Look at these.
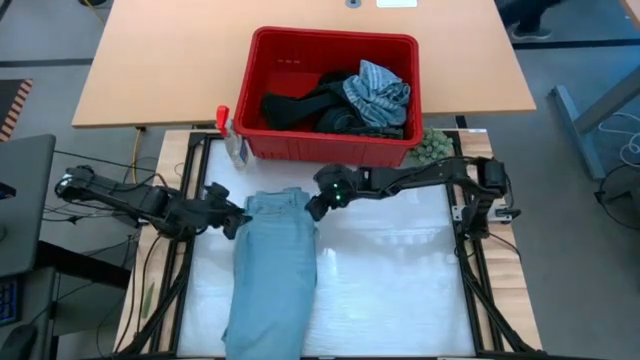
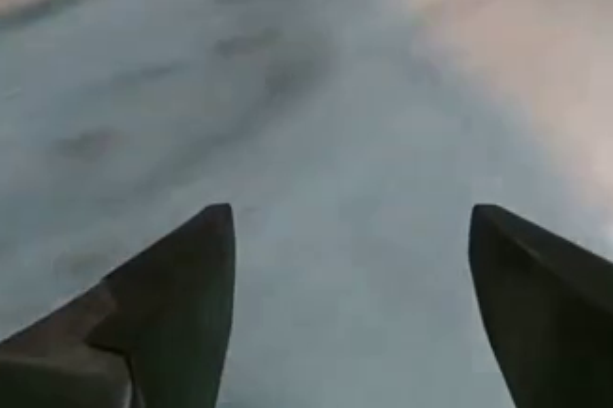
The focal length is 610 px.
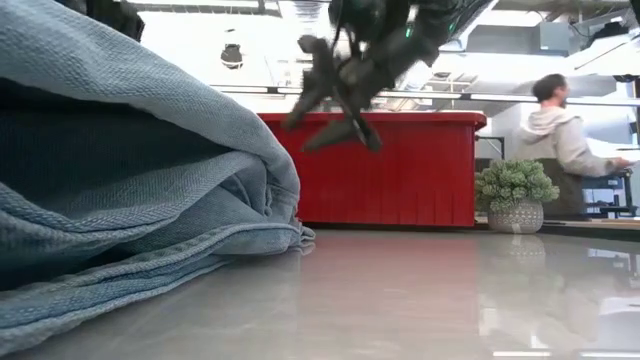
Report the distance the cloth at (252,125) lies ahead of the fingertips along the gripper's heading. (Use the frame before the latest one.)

Around 7.3 inches to go.

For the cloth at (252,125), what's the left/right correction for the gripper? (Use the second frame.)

It comes to 1.3 inches to the left.

